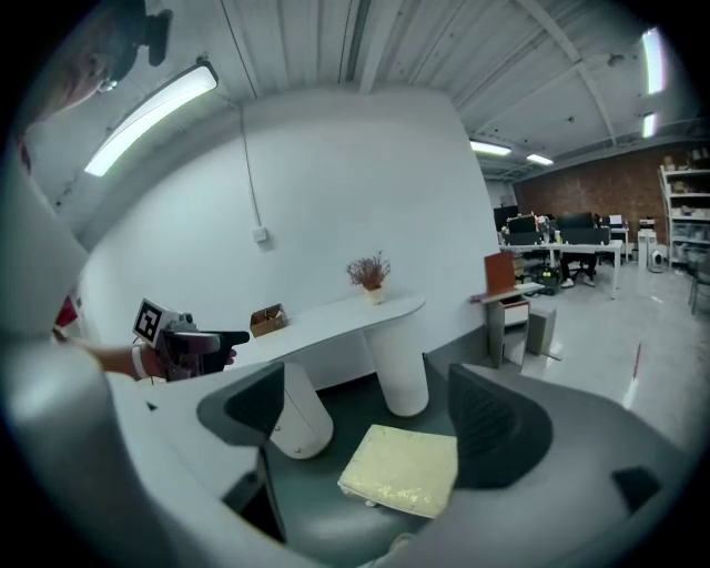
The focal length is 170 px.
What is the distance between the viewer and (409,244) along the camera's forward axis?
120.5 cm

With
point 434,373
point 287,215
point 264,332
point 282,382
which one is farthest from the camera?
point 434,373

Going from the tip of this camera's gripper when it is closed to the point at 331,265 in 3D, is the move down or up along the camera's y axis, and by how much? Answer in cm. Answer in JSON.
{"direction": "up", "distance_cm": 16.7}

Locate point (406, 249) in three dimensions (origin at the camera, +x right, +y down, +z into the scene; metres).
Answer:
(0.321, -0.248, 1.204)

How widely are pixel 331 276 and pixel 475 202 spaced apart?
4.728 ft

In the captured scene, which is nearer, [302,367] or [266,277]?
[302,367]

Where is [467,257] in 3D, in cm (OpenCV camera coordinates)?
(91.6, -21.6, 132.6)

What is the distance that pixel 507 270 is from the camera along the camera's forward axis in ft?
4.58

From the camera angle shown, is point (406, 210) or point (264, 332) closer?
point (264, 332)

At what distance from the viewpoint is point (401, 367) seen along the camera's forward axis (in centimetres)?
79.2

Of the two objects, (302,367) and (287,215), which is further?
(287,215)

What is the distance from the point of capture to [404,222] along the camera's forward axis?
3.862 feet

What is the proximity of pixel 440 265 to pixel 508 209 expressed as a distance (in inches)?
208.69

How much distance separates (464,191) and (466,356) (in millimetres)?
1551

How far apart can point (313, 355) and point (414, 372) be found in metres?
0.74

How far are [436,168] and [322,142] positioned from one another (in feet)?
3.06

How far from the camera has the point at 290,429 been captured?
0.61m

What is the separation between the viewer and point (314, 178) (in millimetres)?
1022

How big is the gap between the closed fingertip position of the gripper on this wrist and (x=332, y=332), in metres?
0.59

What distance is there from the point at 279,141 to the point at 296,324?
129.3 cm

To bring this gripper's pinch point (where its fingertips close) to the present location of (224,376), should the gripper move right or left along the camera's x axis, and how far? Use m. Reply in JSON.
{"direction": "left", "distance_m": 0.048}

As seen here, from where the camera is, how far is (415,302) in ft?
2.44

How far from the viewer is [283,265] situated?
3.468 ft

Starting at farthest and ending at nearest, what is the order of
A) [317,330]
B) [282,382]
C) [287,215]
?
[287,215]
[317,330]
[282,382]

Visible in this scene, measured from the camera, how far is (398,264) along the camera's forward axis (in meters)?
1.21

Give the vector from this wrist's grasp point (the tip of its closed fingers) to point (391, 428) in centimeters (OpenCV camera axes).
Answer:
(10.6, 47.0, 37.6)

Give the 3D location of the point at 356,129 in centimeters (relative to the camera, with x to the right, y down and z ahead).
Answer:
(-5.1, -118.3, 102.4)
